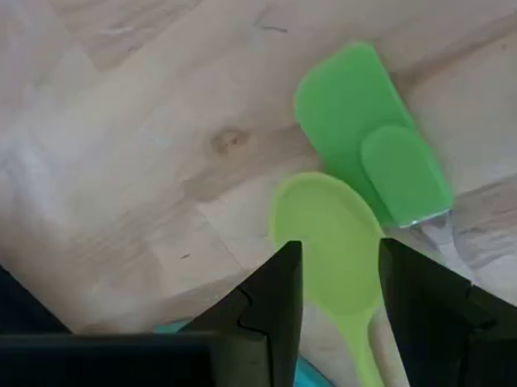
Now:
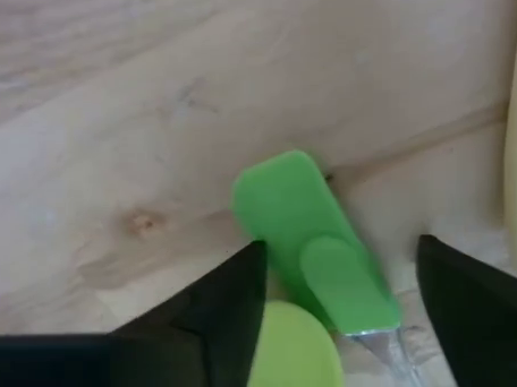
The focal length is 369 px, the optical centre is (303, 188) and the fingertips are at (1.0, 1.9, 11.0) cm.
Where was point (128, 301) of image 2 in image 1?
[221, 212]
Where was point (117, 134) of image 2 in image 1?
[205, 66]
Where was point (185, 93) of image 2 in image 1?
[258, 18]
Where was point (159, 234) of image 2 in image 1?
[243, 150]
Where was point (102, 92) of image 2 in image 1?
[192, 31]
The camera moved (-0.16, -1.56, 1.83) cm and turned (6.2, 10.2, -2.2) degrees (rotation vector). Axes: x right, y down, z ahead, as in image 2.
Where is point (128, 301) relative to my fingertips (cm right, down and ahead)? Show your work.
Same point in image 1: (221, 212)
Lens distortion: small
Without the rotation = (221, 212) rotated by (-6.2, -10.2, 2.2) degrees = (145, 251)
Parallax in y = 251 - 301 = -50 px
Pixels from centre = 251 - 188 = 63 px
Depth = (focal length * move down - pixels from centre * move ahead) / parallax = (369 * (-1.56) - 63 * 1.83) / (-50) = (-575.64 - 115.29) / (-50) = -690.93 / (-50) = 13.8 cm
Right of the camera = (x - centre x) * depth / focal length = (128 - 303) * 13.8 / 369 = -6.5 cm
Down from the camera = (y - centre y) * depth / focal length = (301 - 188) * 13.8 / 369 = 4.2 cm
Offset = (right, down, depth) - fingertips = (-6.5, 4.2, 13.8) - (1.0, 1.9, 11.0) = (-7.5, 2.3, 2.8) cm
Would the fingertips close on that exact spot? no
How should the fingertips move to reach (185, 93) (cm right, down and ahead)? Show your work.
Same point in image 1: (258, 18)
Lens distortion: small
Without the rotation = (258, 18) rotated by (-6.2, -10.2, 2.2) degrees = (198, 56)
Parallax in y = 56 - 93 = -37 px
Pixels from centre = 56 - 188 = -132 px
Depth = (focal length * move down - pixels from centre * move ahead) / parallax = (369 * (-1.56) - (-132) * 1.83) / (-37) = (-575.64 - (-241.56)) / (-37) = -334.08 / (-37) = 9.0 cm
Right of the camera = (x - centre x) * depth / focal length = (185 - 303) * 9.0 / 369 = -2.9 cm
Down from the camera = (y - centre y) * depth / focal length = (93 - 188) * 9.0 / 369 = -2.3 cm
Offset = (right, down, depth) - fingertips = (-2.9, -2.3, 9.0) - (1.0, 1.9, 11.0) = (-3.9, -4.2, -2.0) cm
Would the fingertips close on that exact spot? no
